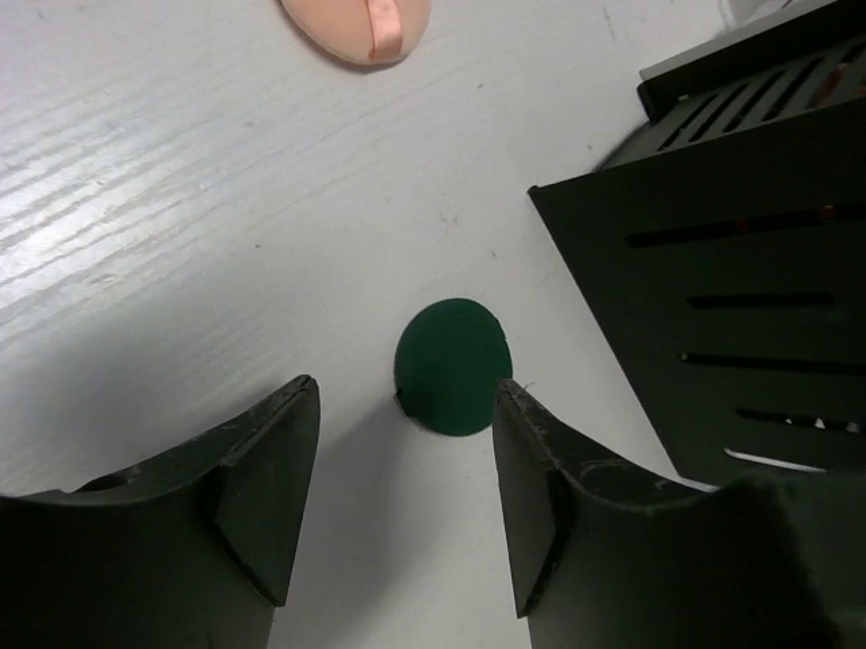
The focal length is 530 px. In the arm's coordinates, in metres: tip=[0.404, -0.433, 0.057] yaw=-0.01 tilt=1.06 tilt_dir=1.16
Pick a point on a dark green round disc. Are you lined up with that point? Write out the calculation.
Dark green round disc: at (453, 367)
Where the gripper would land, going straight down: (341, 382)
Gap right in the image ~ 0.045 m
Gap up in the image ~ 0.005 m
Image right, in the arm's axes = (cos(yaw), sin(yaw)) = (cos(-0.01), sin(-0.01)) = (1.000, -0.010)
Image up, in the arm's axes = (-sin(yaw), cos(yaw)) = (0.010, 1.000)
Move = gap right * image right + gap up * image up = 0.045 * (1.000, -0.010) + 0.005 * (0.010, 1.000) = (0.045, 0.005) m
Goal = tip + move = (0.404, -0.433) + (0.045, 0.005) = (0.449, -0.428) m
Distance to move = sqrt(0.045**2 + 0.005**2) = 0.045 m
Lined up (within 0.02 m)? 0.045 >= 0.02, so no
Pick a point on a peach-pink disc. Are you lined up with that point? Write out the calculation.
Peach-pink disc: at (359, 25)
Where the gripper would land, going straight down: (341, 382)
Gap right in the image ~ -0.003 m
Gap up in the image ~ 0.117 m
Image right, in the arm's axes = (cos(yaw), sin(yaw)) = (cos(-0.01), sin(-0.01)) = (1.000, -0.010)
Image up, in the arm's axes = (-sin(yaw), cos(yaw)) = (0.010, 1.000)
Move = gap right * image right + gap up * image up = -0.003 * (1.000, -0.010) + 0.117 * (0.010, 1.000) = (-0.002, 0.117) m
Goal = tip + move = (0.404, -0.433) + (-0.002, 0.117) = (0.402, -0.316) m
Distance to move = sqrt((-0.002)**2 + 0.117**2) = 0.117 m
Lined up (within 0.02 m)? 0.117 >= 0.02, so no
